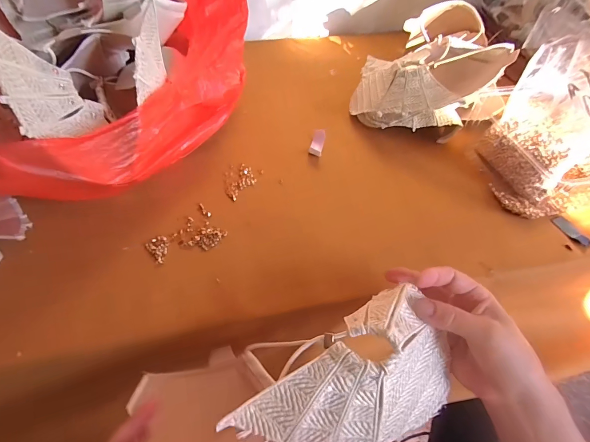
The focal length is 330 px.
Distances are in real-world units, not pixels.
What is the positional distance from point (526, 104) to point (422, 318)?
362 millimetres

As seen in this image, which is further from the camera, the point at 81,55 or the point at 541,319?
the point at 541,319

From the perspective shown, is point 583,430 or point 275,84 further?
point 583,430

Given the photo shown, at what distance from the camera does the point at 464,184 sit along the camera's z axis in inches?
18.01

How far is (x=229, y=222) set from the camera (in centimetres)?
41.5

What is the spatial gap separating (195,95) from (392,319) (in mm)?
337

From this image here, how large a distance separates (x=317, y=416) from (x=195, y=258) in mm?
215

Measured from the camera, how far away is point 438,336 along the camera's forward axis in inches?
11.36

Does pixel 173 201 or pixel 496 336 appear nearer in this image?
pixel 496 336

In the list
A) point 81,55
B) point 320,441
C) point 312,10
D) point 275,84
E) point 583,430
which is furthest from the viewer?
point 583,430

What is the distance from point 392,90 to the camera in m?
0.487

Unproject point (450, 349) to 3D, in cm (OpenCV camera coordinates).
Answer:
(13.8, 11.4, 29.3)

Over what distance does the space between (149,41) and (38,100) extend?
0.125 m

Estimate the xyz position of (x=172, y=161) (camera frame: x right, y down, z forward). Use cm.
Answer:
(-17.3, -8.4, 46.6)

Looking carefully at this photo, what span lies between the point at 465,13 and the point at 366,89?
203 mm

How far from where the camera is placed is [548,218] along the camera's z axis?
0.434 m

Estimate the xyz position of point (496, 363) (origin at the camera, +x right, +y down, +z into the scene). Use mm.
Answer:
(163, 115, 266)

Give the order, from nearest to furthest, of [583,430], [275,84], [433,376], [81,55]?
1. [433,376]
2. [81,55]
3. [275,84]
4. [583,430]

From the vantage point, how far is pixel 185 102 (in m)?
0.394

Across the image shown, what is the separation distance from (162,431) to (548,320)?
1.669 ft

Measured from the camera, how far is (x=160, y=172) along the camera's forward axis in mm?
459

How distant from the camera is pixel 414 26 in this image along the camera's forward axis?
582mm

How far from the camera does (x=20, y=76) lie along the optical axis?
0.318 metres
